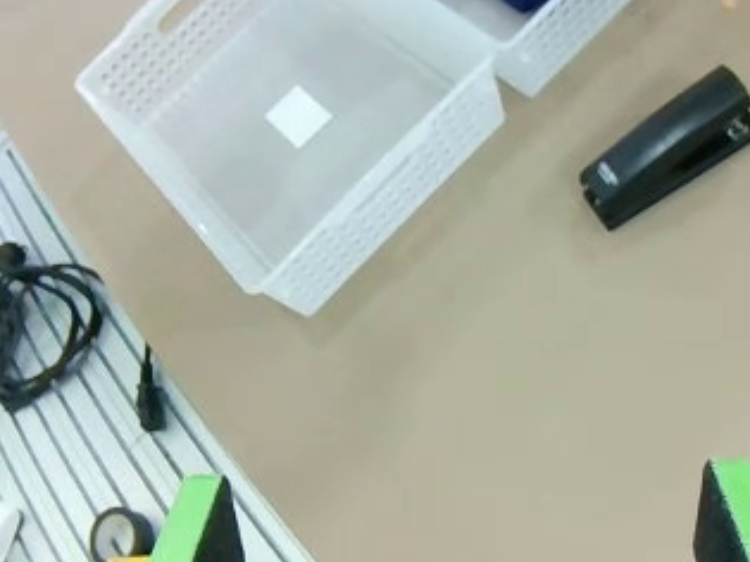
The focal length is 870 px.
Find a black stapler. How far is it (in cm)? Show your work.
Location: (705, 125)
Edge pixels: (589, 201), (748, 95)
Span in pixels = sqrt((748 - 589)^2 + (201 - 95)^2) = 191 px
Real span ≈ 11.4 cm
Distance from the camera = focal length * real span / span in pixels = 870 * 11.4 / 191 = 51.9 cm
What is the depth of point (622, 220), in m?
0.522
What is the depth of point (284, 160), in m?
0.633
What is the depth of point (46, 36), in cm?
81.2
